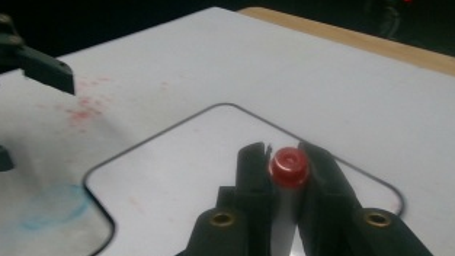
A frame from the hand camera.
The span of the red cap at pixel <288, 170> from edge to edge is 1 cm.
